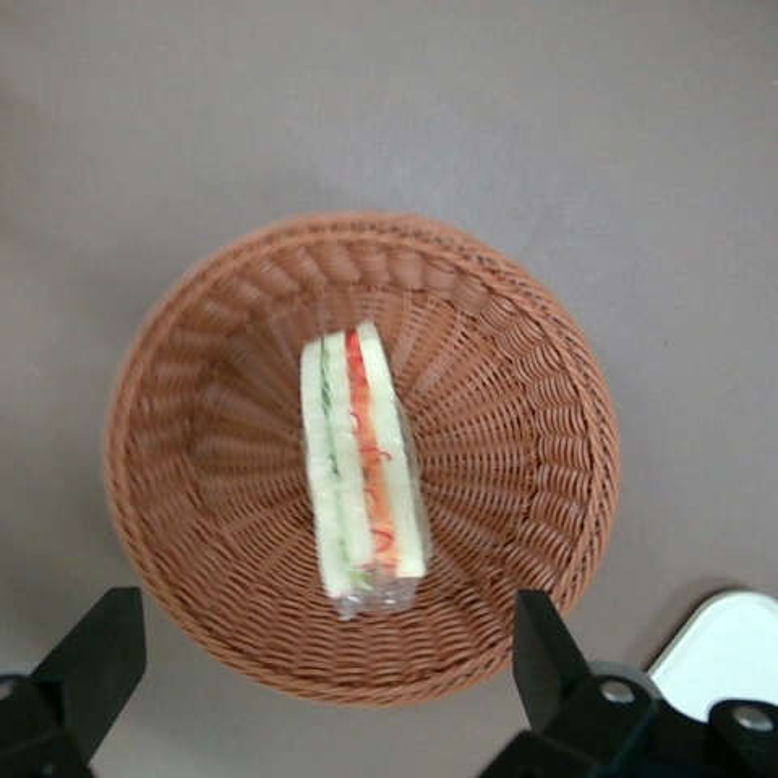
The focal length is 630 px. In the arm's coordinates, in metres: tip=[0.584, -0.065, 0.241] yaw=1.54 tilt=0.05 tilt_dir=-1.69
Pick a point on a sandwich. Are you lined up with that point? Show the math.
Sandwich: at (362, 470)
Where the gripper would land: (370, 453)
Error right in the image ≈ -0.004 m
Error up in the image ≈ -0.008 m
Image right, in the arm's axes = (cos(yaw), sin(yaw)) = (cos(1.54), sin(1.54)) = (0.031, 1.000)
Image up, in the arm's axes = (-sin(yaw), cos(yaw)) = (-1.000, 0.031)
Move = error right × image right + error up × image up = -0.004 × (0.031, 1.000) + (-0.008) × (-1.000, 0.031) = (0.008, -0.004) m
Target = tip + move = (0.584, -0.065) + (0.008, -0.004) = (0.592, -0.069) m
Length of the move = √(0.008² + (-0.004)²) = 0.009 m
Lined up (within 0.02 m)? 0.009 < 0.02, so yes
